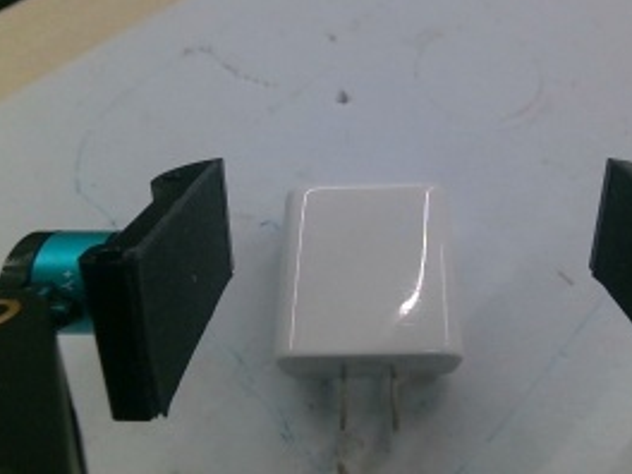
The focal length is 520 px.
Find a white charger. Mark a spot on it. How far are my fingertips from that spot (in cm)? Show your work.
Where the fingertips would meet: pixel (411, 221), depth ≈ 11.4 cm
White charger: pixel (367, 312), depth ≈ 12.9 cm
Ahead = object depth - fingertip depth = 12.9 - 11.4 = 1.5 cm
Right of the fingertips ≈ -0.9 cm
Down from the fingertips ≈ 2.4 cm
Straight-line distance = √(ahead² + right² + down²) = √(1.5² + (-0.9)² + 2.4²) = 3.0 cm
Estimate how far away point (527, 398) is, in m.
0.144
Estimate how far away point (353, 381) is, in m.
0.146
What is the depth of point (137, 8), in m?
0.224
